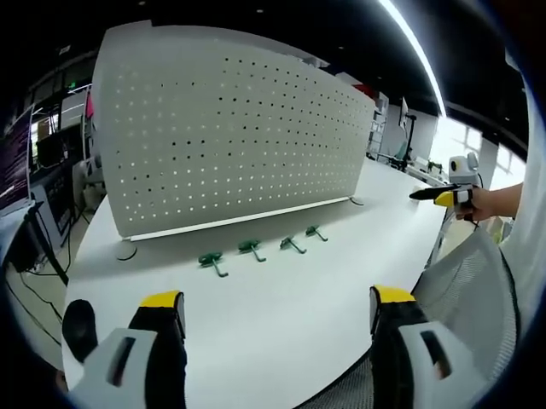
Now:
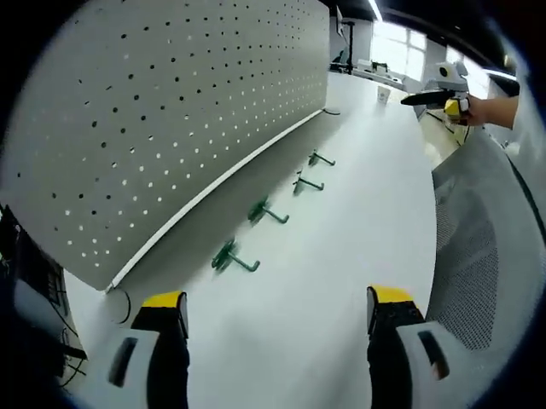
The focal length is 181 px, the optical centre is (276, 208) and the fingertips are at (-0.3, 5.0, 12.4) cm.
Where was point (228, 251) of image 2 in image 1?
[213, 258]
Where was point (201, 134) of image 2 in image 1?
[234, 183]
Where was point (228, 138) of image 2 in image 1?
[253, 193]
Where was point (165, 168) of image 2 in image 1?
[204, 192]
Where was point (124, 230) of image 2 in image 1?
[160, 212]
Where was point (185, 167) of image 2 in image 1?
[216, 198]
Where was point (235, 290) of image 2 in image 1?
[203, 281]
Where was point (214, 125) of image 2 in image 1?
[246, 180]
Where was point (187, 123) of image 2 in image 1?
[228, 171]
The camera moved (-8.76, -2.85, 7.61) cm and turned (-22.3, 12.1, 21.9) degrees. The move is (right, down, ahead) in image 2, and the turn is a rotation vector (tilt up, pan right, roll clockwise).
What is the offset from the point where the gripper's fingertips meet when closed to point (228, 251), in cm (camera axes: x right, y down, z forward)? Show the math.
In image 1: (213, 258)
Lens distortion: small
With the camera's turn undone = (213, 258) rotated by (22.3, -12.1, -21.9) degrees = (183, 217)
Shift in x = 183 − 228 = -45 px
Pixels from centre = 183 − 276 = -93 px
Depth = (focal length × move right − pixels from centre × move ahead) / shift = (181 × (-8.76) − (-93) × 7.61) / (-45) = (-1585.56 − (-707.73)) / (-45) = -877.83 / (-45) = 19.5 cm
Right of the camera ≈ -5.4 cm
Down from the camera ≈ 4.8 cm
From the fingertips = (right, down, depth) − fingertips = (-5.4, 4.8, 19.5) − (-0.3, 5.0, 12.4) = (-5.1, -0.2, 7.1) cm
Between the fingers? no
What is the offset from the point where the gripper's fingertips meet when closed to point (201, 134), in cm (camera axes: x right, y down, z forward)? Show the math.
In image 1: (234, 183)
Lens distortion: too large to triangulate
Estimated depth ≈ 21.4 cm
Right of the camera ≈ -10.0 cm
Down from the camera ≈ -10.0 cm
From the fingertips = (right, down, depth) − fingertips = (-10.0, -10.0, 21.4) − (-0.3, 5.0, 12.4) = (-9.7, -15.0, 9.0) cm
Between the fingers? no
